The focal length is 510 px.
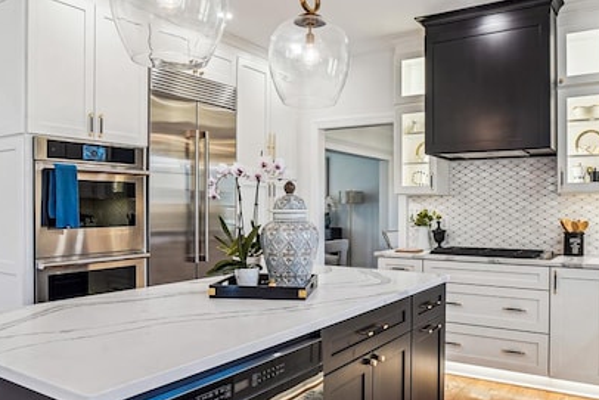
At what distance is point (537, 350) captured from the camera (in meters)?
3.57

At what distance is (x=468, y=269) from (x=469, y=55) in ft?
5.40

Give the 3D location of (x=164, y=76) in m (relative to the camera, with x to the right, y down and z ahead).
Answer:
(-1.02, -0.95, 4.03)

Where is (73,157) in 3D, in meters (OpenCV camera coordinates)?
(-1.46, -0.27, 3.44)

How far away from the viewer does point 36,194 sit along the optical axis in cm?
326

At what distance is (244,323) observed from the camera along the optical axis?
160cm

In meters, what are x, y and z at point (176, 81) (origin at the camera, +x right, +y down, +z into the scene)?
(-0.96, -0.92, 4.13)

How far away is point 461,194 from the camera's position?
445 cm

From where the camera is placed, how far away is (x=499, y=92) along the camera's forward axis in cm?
379

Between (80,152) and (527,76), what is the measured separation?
317 cm

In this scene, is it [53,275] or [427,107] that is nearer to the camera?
[53,275]

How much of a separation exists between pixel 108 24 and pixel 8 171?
1.20 meters

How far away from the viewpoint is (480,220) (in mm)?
4351

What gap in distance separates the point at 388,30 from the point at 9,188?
313 centimetres

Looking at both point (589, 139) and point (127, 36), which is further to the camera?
point (589, 139)

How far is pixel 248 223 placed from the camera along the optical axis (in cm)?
484

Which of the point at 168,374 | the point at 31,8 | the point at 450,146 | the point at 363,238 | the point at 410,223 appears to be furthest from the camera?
the point at 363,238

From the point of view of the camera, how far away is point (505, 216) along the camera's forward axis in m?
4.22

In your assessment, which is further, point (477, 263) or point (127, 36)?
point (477, 263)

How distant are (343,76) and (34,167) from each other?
2020 mm

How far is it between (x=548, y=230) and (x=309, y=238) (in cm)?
275

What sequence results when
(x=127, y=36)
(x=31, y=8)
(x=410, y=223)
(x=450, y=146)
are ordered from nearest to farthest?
(x=127, y=36)
(x=31, y=8)
(x=450, y=146)
(x=410, y=223)

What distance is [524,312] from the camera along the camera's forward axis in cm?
361
